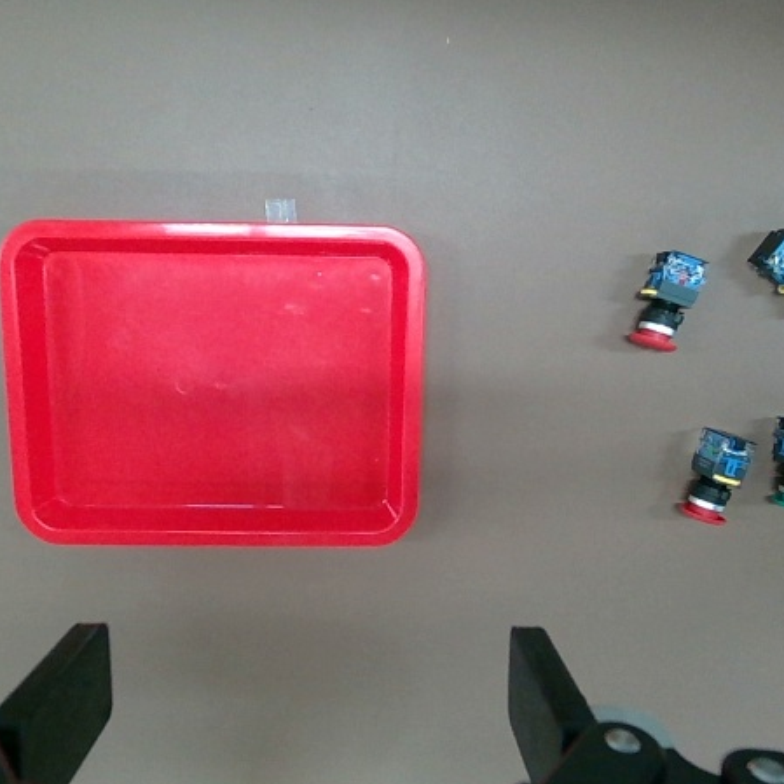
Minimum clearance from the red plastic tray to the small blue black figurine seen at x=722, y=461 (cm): 23.5
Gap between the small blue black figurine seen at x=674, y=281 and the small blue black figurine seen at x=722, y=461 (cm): 8.7
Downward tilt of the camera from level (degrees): 78
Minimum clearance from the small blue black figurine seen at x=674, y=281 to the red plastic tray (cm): 17.1
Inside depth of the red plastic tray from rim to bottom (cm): 2.7
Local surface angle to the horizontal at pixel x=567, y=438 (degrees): 0
